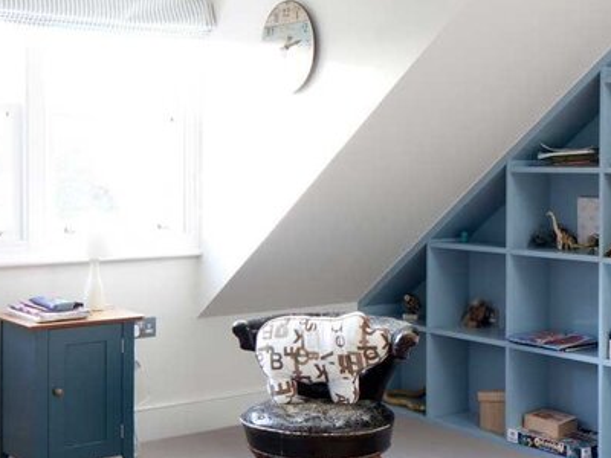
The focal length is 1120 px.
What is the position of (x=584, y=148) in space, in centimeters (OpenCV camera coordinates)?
(118, -34, 469)

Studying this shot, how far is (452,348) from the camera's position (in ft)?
17.6

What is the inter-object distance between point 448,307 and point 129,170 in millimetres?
1626

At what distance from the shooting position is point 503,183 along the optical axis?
5.11m

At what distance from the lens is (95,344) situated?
434 centimetres

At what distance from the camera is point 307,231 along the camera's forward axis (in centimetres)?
477

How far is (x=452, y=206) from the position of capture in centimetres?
507

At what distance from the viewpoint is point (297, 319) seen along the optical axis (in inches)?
161

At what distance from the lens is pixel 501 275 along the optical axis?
5.26 meters

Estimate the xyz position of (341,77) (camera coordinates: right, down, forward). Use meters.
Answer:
(0.14, -0.58, 4.31)

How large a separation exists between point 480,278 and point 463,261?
0.37 ft

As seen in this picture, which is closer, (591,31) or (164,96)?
(591,31)

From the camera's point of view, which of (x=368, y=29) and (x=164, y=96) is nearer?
(x=368, y=29)

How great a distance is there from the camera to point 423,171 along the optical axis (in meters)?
4.66

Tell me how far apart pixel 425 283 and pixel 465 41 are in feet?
6.13

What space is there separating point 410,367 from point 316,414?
1812mm

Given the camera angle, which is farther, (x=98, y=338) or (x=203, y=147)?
(x=203, y=147)

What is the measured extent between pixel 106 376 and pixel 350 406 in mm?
1006

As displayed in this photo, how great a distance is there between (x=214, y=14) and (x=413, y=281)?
1.66m

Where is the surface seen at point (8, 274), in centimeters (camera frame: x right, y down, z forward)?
(-121, 18, 462)

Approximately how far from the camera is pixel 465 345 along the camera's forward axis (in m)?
5.41
